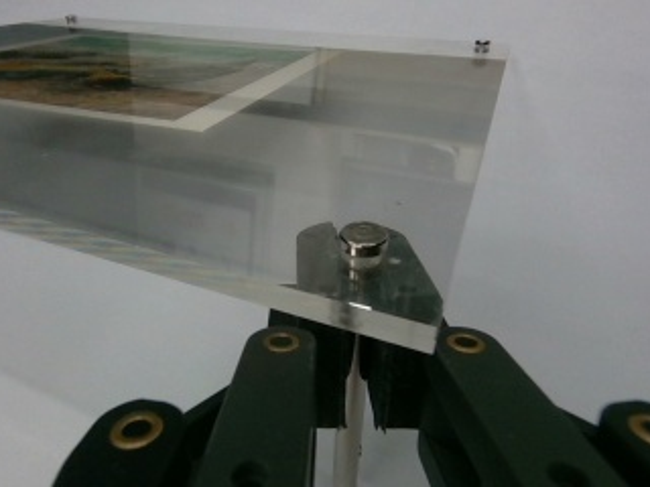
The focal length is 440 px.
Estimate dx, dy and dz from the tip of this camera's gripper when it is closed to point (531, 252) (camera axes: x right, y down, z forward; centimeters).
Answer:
(6.6, -0.5, 4.0)

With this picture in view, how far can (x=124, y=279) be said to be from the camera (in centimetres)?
15.7

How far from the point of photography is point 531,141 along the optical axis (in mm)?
193

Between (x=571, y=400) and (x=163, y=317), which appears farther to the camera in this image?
(x=163, y=317)

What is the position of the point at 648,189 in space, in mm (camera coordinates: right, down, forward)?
(120, -20, 168)

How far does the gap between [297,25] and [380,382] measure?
28.2cm

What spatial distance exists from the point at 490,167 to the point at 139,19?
297mm

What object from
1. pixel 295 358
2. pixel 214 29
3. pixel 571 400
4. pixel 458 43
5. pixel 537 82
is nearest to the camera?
pixel 295 358

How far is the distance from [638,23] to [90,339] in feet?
1.056

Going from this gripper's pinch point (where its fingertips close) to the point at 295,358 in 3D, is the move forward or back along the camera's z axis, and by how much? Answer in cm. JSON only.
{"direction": "back", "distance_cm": 4.4}

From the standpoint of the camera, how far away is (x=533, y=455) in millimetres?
50

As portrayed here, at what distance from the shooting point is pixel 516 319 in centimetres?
13.6

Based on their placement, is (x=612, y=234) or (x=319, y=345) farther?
(x=612, y=234)

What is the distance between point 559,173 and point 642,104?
6.7 cm

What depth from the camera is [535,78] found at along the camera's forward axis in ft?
0.744

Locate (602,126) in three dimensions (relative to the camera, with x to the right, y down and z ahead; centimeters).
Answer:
(12.0, -5.1, 19.6)

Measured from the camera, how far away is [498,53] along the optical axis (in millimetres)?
248

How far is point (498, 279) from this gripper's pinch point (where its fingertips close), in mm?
62

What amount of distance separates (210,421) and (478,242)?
4.73 inches

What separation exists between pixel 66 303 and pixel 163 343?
1.75 inches

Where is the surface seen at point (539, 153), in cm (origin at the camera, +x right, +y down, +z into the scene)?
(8.9, -3.8, 18.7)

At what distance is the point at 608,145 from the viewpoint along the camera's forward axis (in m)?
0.188

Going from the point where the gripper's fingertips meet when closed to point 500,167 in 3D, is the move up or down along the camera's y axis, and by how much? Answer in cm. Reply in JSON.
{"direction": "up", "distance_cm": 4.0}

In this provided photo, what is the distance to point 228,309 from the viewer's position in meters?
0.146

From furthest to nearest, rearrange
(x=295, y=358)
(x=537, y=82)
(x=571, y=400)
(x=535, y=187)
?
(x=537, y=82)
(x=535, y=187)
(x=571, y=400)
(x=295, y=358)

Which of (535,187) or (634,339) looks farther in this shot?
(535,187)

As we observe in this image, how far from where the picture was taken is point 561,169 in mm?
180
